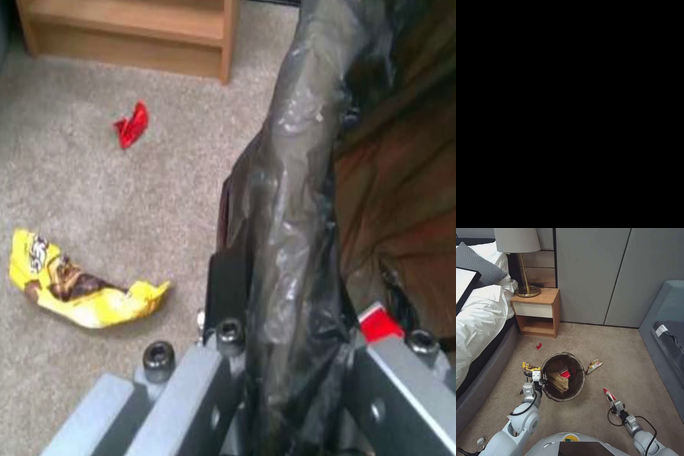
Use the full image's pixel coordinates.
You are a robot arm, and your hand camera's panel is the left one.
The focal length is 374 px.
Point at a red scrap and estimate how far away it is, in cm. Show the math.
Pixel: (132, 124)
Edges: (118, 139), (148, 112)
Apparent size = √((148 - 118)² + (139 - 112)²) = 40 px
Physical size ≈ 6.6 cm
Depth = focal length × physical size / apparent size = 374 × 6.6 / 40 = 61.7 cm
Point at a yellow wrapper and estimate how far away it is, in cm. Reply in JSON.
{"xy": [74, 283], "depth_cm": 42.4}
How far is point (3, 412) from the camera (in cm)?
36.8
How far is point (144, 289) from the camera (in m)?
0.416
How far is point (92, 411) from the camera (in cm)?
8.2
